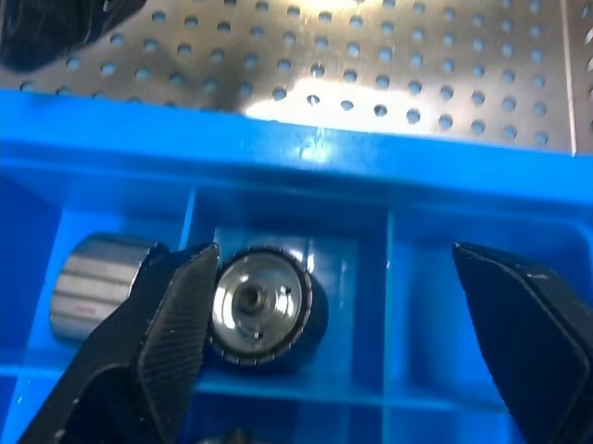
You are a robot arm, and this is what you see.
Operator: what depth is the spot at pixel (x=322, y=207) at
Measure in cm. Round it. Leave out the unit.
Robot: 11
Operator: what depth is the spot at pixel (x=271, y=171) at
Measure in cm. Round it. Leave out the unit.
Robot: 10
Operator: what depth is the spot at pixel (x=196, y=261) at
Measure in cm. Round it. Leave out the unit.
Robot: 9
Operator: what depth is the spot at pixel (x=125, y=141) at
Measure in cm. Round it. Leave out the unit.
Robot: 10
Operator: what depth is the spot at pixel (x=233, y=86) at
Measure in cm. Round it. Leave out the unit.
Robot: 17
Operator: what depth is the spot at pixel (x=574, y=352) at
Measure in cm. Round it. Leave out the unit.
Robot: 6
